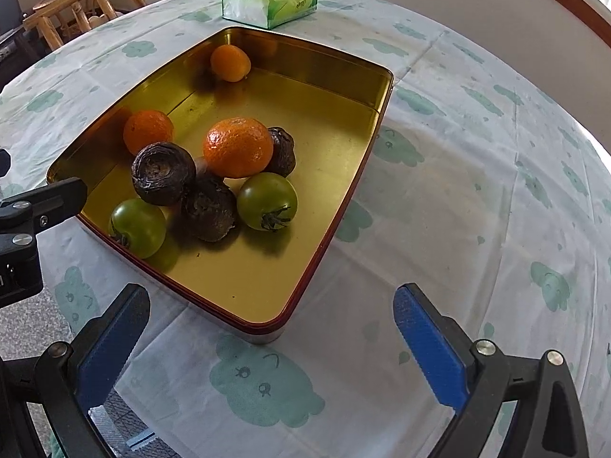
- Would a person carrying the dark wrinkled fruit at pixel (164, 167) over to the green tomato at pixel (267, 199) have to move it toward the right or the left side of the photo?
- Right
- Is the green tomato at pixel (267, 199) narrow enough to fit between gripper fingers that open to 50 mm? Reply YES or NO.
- YES
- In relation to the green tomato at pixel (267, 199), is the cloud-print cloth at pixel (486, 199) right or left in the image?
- Right
